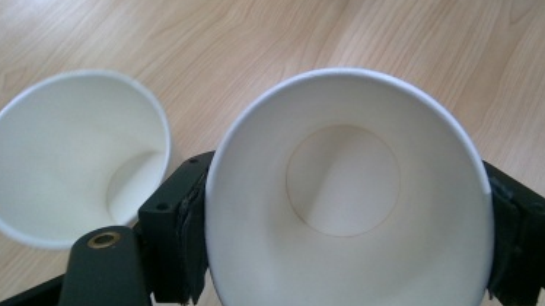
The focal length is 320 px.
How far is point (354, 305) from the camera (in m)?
0.09
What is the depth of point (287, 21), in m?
0.24
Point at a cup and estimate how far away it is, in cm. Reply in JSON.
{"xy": [349, 200], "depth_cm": 13.1}
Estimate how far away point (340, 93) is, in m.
0.09
